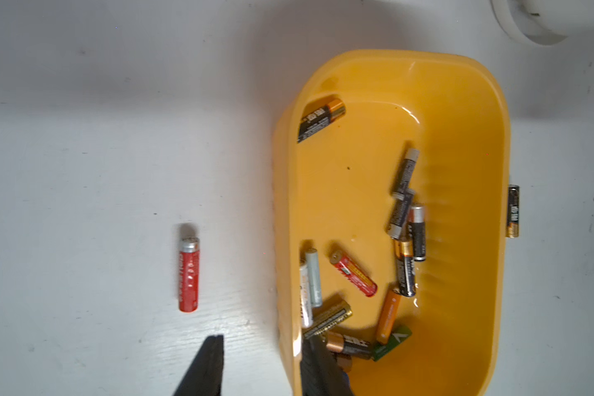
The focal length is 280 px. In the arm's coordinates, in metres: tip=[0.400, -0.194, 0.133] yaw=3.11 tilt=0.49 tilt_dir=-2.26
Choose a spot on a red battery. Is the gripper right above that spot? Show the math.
Red battery: at (189, 274)
Where the gripper would land: (216, 247)
Gap right in the picture ≈ -0.020 m
Gap up in the picture ≈ -0.013 m
Picture right, in the arm's axes = (cos(yaw), sin(yaw)) = (cos(3.11), sin(3.11)) = (-1.000, 0.032)
Picture up, in the arm's axes = (-sin(yaw), cos(yaw)) = (-0.032, -1.000)
Move = gap right × picture right + gap up × picture up = -0.020 × (-1.000, 0.032) + (-0.013) × (-0.032, -1.000) = (0.020, 0.012) m
Target = tip + move = (0.400, -0.194) + (0.020, 0.012) = (0.420, -0.182) m
Distance to move = √(0.020² + 0.012²) = 0.023 m
Lined up (within 0.02 m)? 0.023 ≥ 0.02, so no
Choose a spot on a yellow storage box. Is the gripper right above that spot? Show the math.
Yellow storage box: at (352, 186)
Where the gripper would land: (216, 247)
Gap right in the picture ≈ 0.112 m
Gap up in the picture ≈ 0.040 m
Picture right, in the arm's axes = (cos(yaw), sin(yaw)) = (cos(3.11), sin(3.11)) = (-1.000, 0.032)
Picture up, in the arm's axes = (-sin(yaw), cos(yaw)) = (-0.032, -1.000)
Move = gap right × picture right + gap up × picture up = 0.112 × (-1.000, 0.032) + 0.040 × (-0.032, -1.000) = (-0.113, -0.036) m
Target = tip + move = (0.400, -0.194) + (-0.113, -0.036) = (0.287, -0.230) m
Distance to move = √((-0.113)² + (-0.036)²) = 0.119 m
Lined up (within 0.02 m)? 0.119 ≥ 0.02, so no
